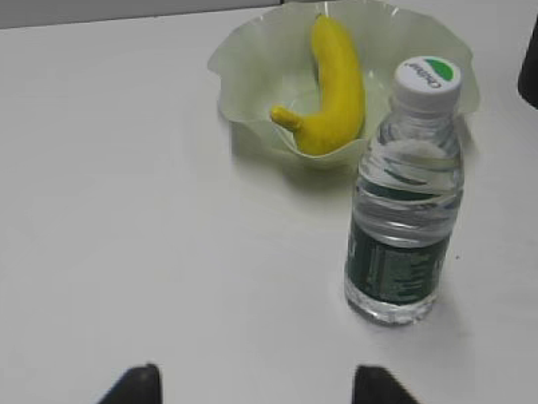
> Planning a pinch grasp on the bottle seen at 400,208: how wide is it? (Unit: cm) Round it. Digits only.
6
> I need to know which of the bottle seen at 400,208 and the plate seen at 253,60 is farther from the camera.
plate
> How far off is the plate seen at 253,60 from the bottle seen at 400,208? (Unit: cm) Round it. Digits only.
28
